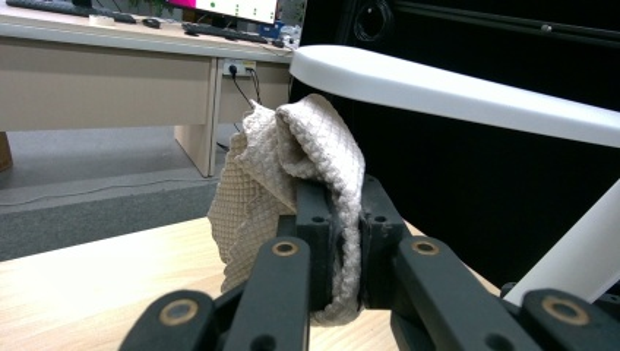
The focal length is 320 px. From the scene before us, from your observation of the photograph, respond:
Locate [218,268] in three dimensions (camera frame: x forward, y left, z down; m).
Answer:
(0.421, 0.121, 0.123)

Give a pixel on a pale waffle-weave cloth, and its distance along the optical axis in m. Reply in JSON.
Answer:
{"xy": [293, 160], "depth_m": 0.101}

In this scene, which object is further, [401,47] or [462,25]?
[401,47]

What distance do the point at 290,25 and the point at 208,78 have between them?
0.79 m

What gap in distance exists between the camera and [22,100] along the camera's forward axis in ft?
3.86

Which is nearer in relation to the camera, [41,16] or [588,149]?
[588,149]

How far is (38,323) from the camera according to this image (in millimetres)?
311

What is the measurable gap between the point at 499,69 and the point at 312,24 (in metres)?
0.77

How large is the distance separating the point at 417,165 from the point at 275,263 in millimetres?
1326

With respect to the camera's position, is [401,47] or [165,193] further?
[165,193]

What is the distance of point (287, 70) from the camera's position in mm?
1741

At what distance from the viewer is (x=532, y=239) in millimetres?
1022

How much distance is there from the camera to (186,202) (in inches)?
62.31

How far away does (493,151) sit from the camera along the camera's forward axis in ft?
3.54

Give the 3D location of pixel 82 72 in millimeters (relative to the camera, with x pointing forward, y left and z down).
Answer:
(1236, 893, -407)

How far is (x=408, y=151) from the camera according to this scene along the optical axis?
1333 mm

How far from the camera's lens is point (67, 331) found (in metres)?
0.31

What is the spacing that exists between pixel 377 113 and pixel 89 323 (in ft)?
4.25
